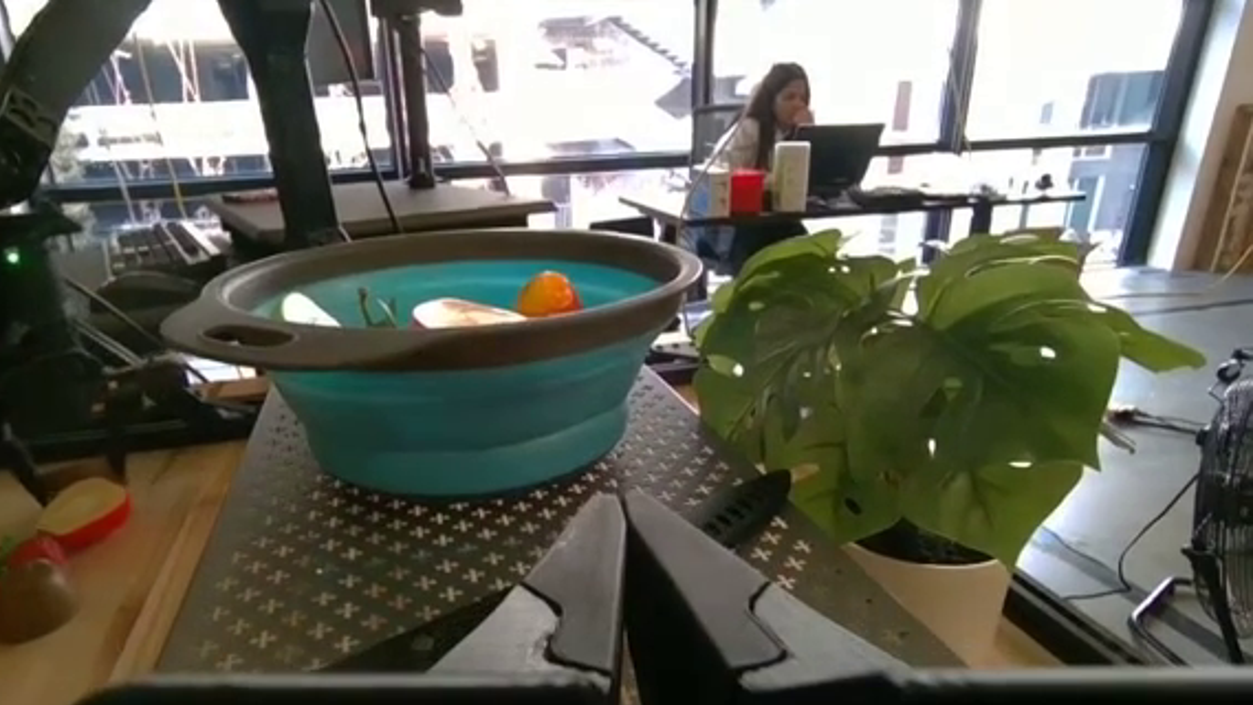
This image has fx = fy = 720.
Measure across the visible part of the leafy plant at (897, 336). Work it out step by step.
Actual span ≈ 15.1 cm
Edge pixels: (793, 240), (1066, 492)
Span in pixels = √((1066 − 793)² + (492 − 240)²) = 372 px
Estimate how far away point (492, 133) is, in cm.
345.5
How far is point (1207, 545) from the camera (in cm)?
141.6
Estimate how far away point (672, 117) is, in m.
3.597
